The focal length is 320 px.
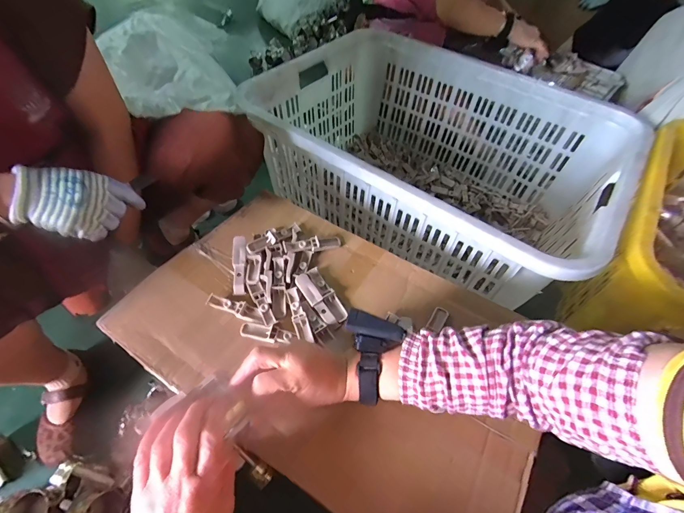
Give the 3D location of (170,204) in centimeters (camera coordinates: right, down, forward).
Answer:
(-43.3, -13.2, 82.1)

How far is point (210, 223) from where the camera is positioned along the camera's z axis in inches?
41.20

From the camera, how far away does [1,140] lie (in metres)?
0.48

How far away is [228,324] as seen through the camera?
0.48m

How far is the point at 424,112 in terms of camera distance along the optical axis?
1.03 meters

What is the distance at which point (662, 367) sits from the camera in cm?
22.6

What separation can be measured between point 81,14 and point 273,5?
160.2cm

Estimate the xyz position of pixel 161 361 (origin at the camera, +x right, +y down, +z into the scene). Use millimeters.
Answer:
(-252, 146, 451)

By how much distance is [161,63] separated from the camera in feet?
4.25

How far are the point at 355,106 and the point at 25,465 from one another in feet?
4.09

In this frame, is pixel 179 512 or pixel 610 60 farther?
pixel 610 60

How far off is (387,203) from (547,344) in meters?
0.41

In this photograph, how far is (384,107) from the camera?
1.10 metres

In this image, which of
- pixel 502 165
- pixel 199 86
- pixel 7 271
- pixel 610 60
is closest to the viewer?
pixel 7 271

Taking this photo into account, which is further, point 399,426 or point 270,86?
point 270,86

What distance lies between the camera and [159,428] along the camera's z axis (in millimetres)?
324

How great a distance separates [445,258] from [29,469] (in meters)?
0.95

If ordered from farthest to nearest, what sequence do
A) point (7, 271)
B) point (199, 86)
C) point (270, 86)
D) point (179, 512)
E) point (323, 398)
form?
point (199, 86), point (270, 86), point (7, 271), point (323, 398), point (179, 512)

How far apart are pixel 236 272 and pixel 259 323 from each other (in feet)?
0.32

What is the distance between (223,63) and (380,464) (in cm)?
166.8

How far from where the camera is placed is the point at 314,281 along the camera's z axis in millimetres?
530

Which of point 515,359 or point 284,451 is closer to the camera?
point 515,359

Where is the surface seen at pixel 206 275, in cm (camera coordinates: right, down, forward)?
(-22.0, 3.1, 52.8)
